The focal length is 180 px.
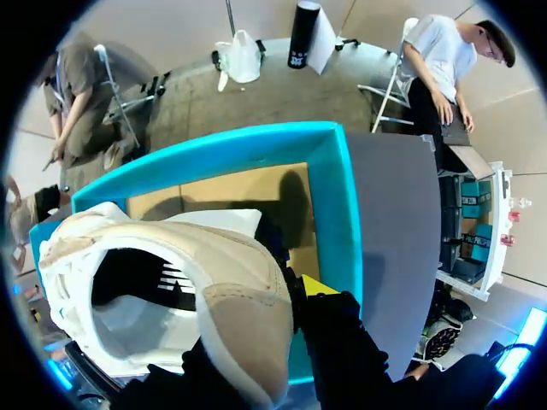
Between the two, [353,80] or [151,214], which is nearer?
[151,214]

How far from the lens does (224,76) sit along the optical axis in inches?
38.48

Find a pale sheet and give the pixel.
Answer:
(226, 218)

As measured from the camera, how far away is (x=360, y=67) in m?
1.058

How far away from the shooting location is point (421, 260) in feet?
1.017

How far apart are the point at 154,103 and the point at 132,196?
51.16 inches

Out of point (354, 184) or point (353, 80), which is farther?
point (353, 80)

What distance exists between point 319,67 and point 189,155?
1.317 meters

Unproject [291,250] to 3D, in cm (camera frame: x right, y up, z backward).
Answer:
(1.0, -6.4, -28.0)

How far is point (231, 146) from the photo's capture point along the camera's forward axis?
150 millimetres

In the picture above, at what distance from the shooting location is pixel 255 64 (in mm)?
902

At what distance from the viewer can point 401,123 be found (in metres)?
1.035

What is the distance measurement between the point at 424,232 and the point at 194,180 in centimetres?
46.2

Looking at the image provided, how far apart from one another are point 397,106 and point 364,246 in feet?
4.612

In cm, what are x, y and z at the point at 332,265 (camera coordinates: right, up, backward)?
(5.9, -6.9, -21.3)

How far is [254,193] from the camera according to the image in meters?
0.270

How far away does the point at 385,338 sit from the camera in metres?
0.315
